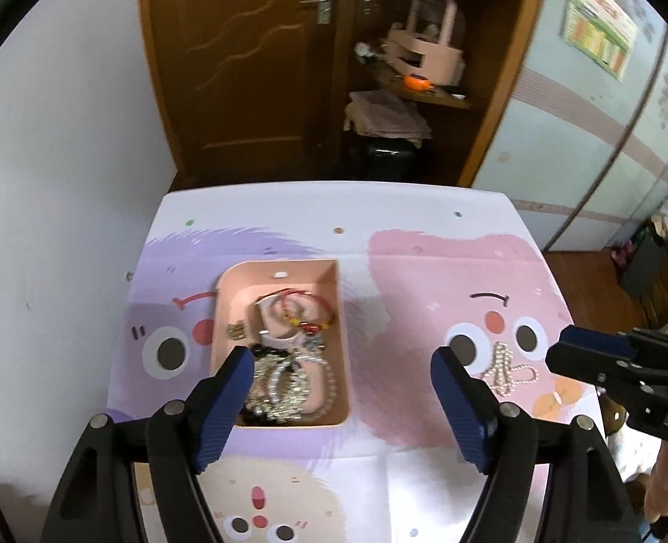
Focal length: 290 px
Of the cartoon-printed cloth at (387,473) and the spot at pixel (224,111), which has the smaller depth?
the cartoon-printed cloth at (387,473)
what's the gap in depth from the pink tray at (285,266) to the brown door at (248,78)
73.1 cm
Looking at this photo, what's the depth of the spot at pixel (488,120)?
66.7 cm
Say whether the pink box at (424,50) is located less than 100 cm from the camera that shot this. Answer yes or no.
yes
Judging from the image, how far is the brown door at (248,78) from the pink tray at (285,266)?
119.2 cm
What is the true 3D distance from the spot at pixel (417,180) to the cartoon-printed cloth at (387,473)?
116.5 cm
what depth is the spot at pixel (417,180) at
117.6 cm
Depth-wise, how much farther is the spot at pixel (480,343) than the spot at pixel (344,457)?
8.1 cm
